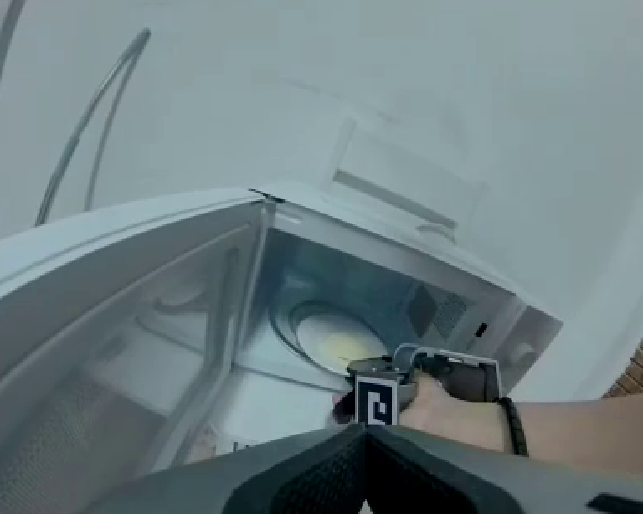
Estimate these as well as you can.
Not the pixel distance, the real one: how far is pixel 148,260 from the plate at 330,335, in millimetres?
368 mm
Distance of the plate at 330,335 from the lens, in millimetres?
Its depth is about 435 mm.
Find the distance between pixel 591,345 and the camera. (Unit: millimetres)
Approximately 629 mm.
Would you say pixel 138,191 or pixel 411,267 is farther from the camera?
My answer is pixel 138,191.
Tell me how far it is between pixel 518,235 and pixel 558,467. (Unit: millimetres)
They're about 713 mm apart.
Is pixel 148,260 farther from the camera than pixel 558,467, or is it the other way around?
The farther one is pixel 148,260.
